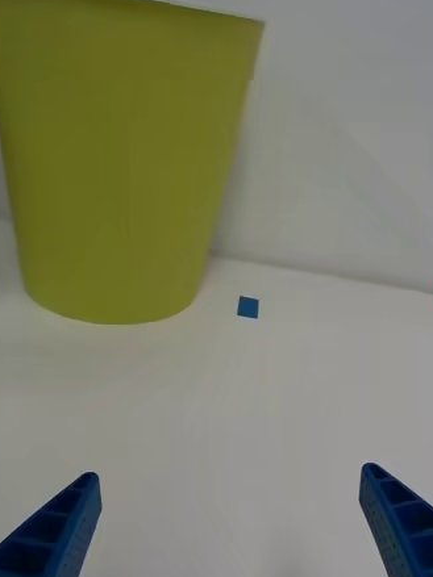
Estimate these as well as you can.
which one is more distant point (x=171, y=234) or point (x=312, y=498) point (x=171, y=234)
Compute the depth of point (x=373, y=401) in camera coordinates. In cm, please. 38.0
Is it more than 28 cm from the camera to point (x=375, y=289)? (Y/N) Y
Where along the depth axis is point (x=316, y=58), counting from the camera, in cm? 47.7
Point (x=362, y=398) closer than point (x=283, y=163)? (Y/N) Y
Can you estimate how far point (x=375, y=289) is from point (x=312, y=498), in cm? 31.9
